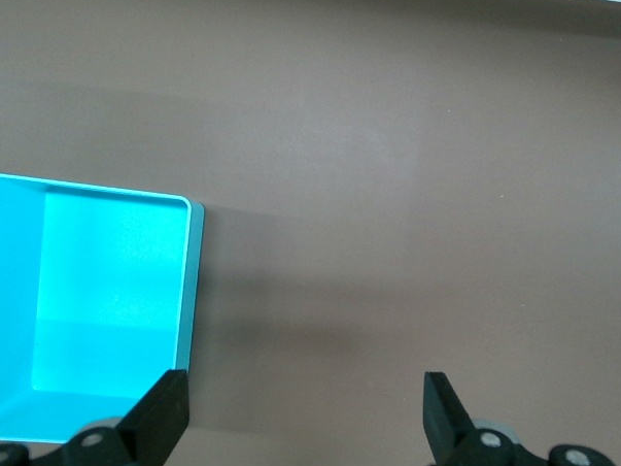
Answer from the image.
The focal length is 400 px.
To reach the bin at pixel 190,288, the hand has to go left.
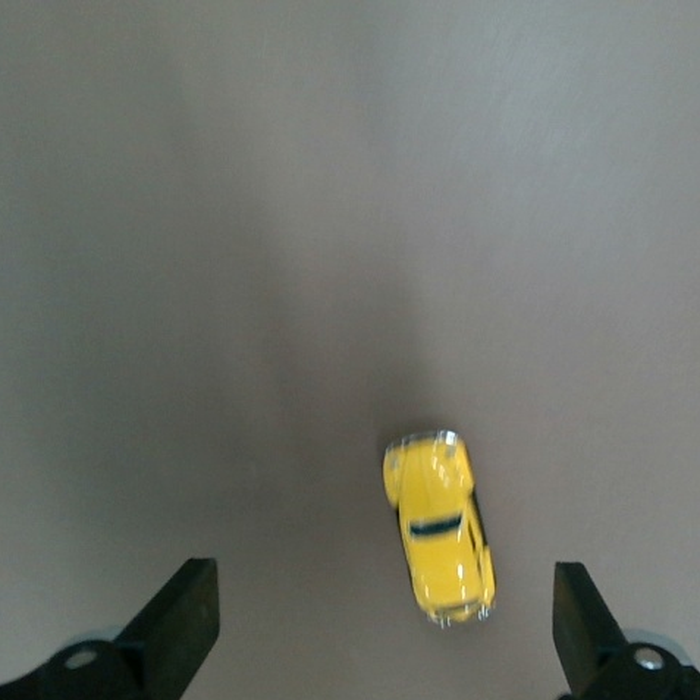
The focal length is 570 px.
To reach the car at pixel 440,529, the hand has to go right.
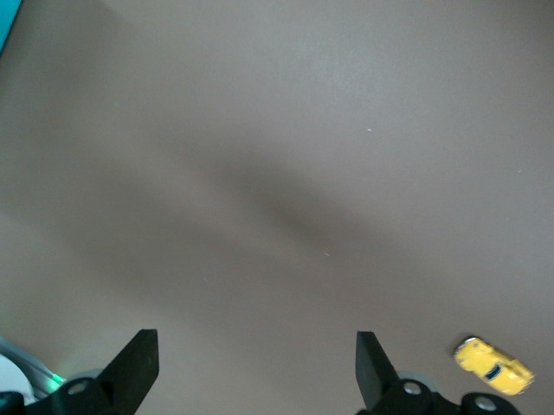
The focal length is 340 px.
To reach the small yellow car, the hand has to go right.
